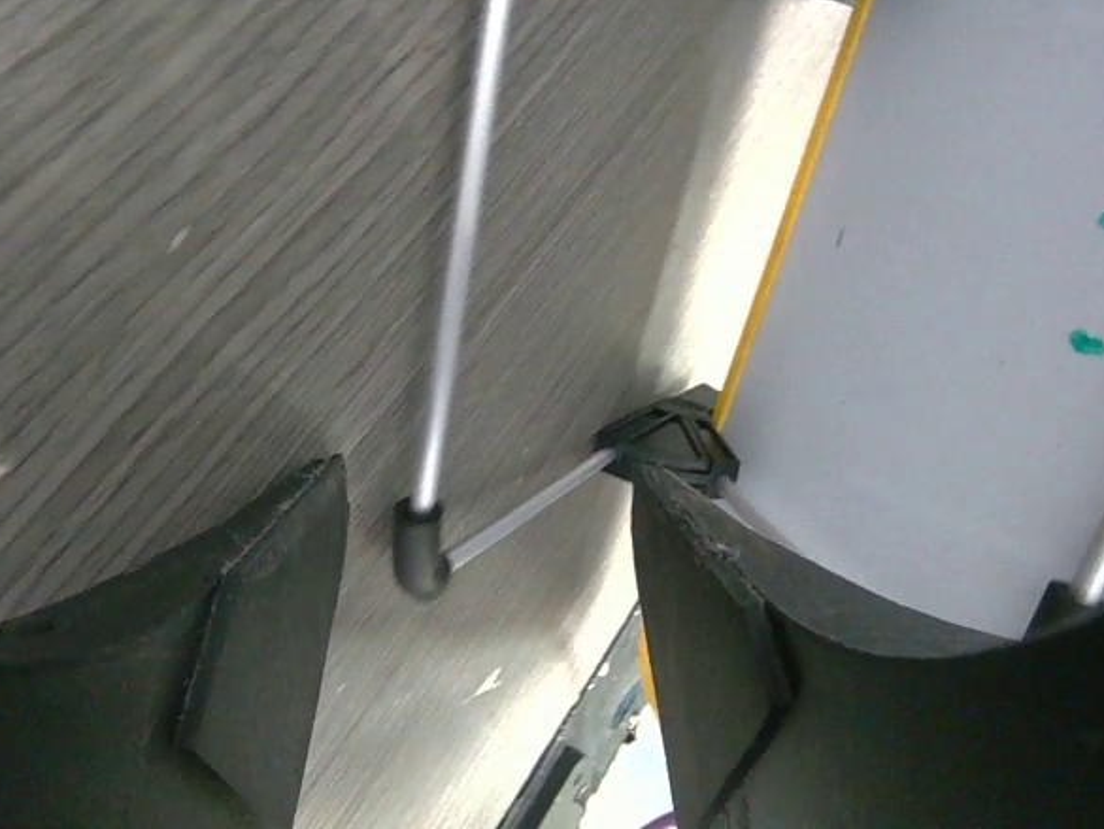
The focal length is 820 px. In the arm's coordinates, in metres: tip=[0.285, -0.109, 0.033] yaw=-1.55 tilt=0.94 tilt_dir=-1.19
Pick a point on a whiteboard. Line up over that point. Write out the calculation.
Whiteboard: pixel (1046, 172)
Where the gripper would land: (391, 430)
Offset right in the image ≈ 0.112 m
Offset up in the image ≈ 0.040 m
Image right, in the arm's axes = (cos(yaw), sin(yaw)) = (cos(-1.55), sin(-1.55)) = (0.021, -1.000)
Image up, in the arm's axes = (-sin(yaw), cos(yaw)) = (1.000, 0.021)
Move = offset right × image right + offset up × image up = 0.112 × (0.021, -1.000) + 0.040 × (1.000, 0.021) = (0.042, -0.111) m
New position = tip + move = (0.285, -0.109) + (0.042, -0.111) = (0.327, -0.220) m
Distance to move = √(0.042² + (-0.111)²) = 0.119 m
Already lined up (within 0.02 m)? 0.119 ≥ 0.02, so no
